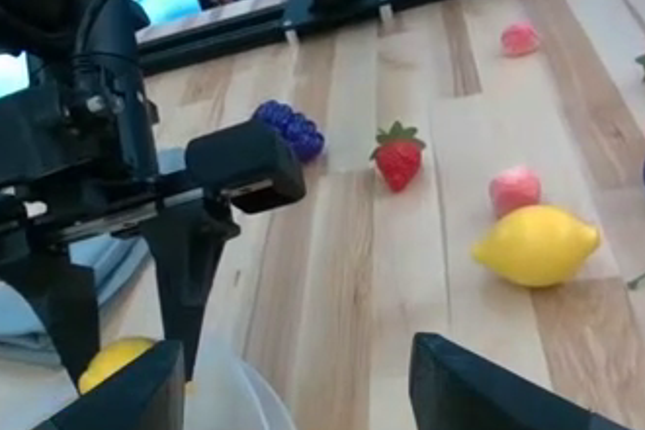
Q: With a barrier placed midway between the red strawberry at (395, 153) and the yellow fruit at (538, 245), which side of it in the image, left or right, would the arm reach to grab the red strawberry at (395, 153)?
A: left
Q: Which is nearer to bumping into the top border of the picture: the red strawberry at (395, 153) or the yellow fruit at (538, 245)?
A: the red strawberry
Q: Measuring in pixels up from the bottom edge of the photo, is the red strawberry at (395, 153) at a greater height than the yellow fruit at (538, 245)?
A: yes
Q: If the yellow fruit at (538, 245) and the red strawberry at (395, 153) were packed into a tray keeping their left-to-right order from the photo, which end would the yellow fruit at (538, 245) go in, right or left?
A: right
